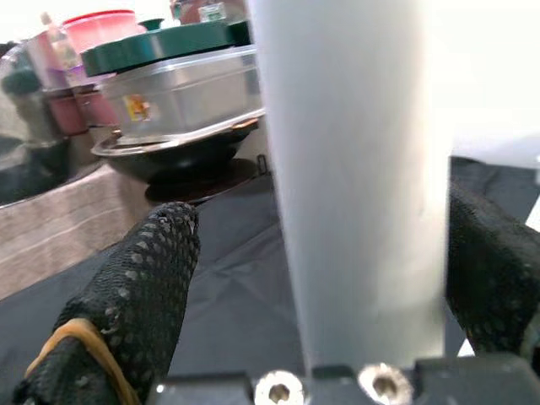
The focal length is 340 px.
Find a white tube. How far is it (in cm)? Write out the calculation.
Location: (360, 164)
Edges: (278, 190), (446, 165)
Span in pixels = √((446 - 278)² + (190 - 165)²) = 170 px
True span ≈ 3.6 cm
Depth = focal length · true span / span in pixels = 340 · 3.6 / 170 = 7.2 cm
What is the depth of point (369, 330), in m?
0.074
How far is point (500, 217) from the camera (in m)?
0.068
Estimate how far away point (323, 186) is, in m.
0.071
